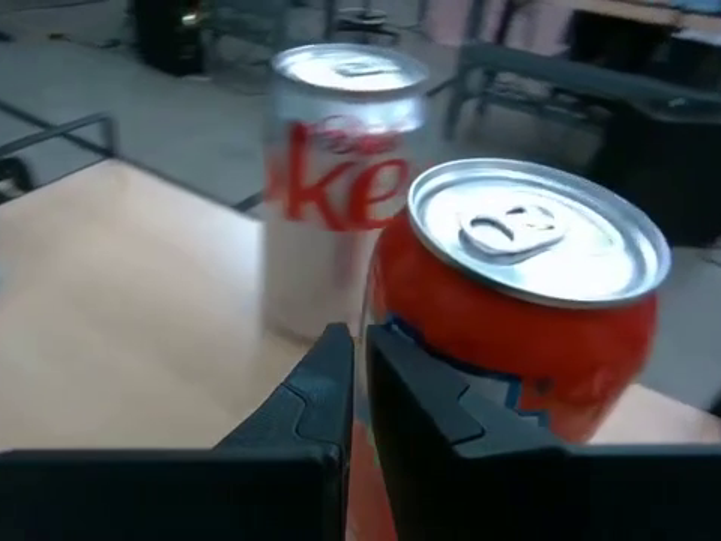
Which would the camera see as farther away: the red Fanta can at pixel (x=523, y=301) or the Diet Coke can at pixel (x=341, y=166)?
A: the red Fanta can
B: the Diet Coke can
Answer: B
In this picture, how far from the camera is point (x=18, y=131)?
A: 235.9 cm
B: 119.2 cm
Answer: A
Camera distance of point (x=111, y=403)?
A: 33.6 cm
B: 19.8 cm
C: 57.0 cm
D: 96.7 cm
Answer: B
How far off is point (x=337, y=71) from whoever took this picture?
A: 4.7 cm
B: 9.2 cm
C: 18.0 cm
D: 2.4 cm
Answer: C
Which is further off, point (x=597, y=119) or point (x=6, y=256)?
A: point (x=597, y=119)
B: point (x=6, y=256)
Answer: A
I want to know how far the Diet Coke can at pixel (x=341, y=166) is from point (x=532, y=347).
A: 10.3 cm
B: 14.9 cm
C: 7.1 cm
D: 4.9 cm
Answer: A
